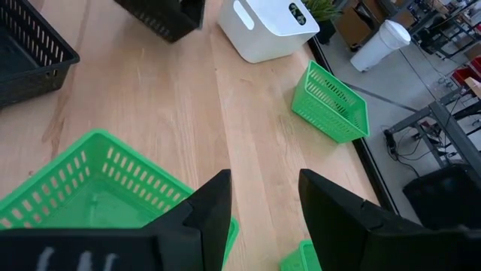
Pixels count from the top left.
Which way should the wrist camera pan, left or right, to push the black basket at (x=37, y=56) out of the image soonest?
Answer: Right.
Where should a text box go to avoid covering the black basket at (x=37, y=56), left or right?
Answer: Right.
